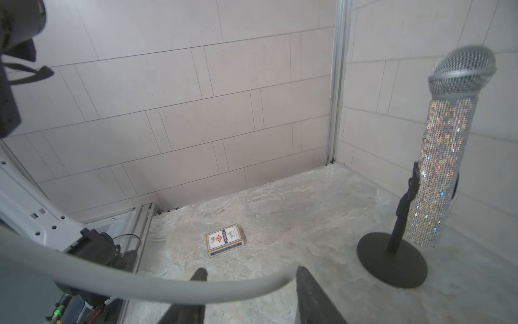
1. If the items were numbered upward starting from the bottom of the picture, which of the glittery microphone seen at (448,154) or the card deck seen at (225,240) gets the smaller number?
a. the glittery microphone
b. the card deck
b.
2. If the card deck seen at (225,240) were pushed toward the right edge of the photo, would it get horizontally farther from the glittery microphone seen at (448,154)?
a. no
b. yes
a.
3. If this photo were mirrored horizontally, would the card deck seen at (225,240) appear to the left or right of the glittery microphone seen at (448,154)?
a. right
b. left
a.
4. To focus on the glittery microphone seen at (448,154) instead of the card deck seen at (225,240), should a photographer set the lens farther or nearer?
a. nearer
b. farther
a.
